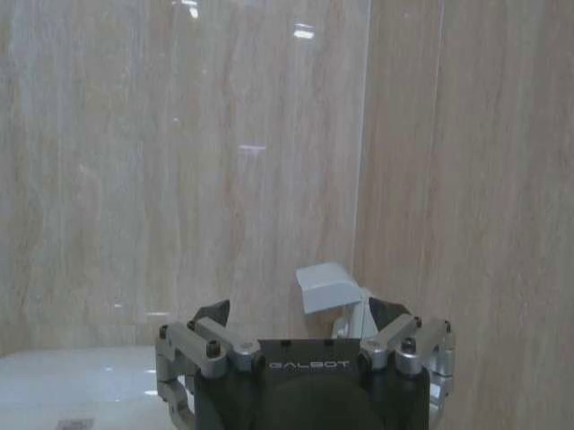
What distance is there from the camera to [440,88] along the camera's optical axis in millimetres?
453

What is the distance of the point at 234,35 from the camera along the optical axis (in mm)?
603

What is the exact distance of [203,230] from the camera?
0.627 meters

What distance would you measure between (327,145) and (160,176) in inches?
14.79

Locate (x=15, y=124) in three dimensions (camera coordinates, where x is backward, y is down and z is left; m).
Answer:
(-0.546, -0.137, 0.526)

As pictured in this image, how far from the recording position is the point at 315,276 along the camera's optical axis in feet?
1.902

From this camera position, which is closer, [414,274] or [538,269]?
[538,269]

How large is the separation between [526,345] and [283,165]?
18.89 inches

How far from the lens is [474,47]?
0.393 m

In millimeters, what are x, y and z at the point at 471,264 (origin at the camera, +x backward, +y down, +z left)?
(-377, 45, -239)

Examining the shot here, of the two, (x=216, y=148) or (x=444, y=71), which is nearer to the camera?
(x=444, y=71)

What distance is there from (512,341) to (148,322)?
0.636 meters

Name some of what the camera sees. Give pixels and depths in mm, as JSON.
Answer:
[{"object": "white wall box", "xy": [329, 287], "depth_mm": 547}]

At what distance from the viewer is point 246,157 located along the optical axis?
0.631 m

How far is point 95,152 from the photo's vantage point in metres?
0.573

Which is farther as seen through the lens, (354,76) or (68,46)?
(354,76)

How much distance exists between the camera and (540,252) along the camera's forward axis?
295 millimetres

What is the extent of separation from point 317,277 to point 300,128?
0.257 m
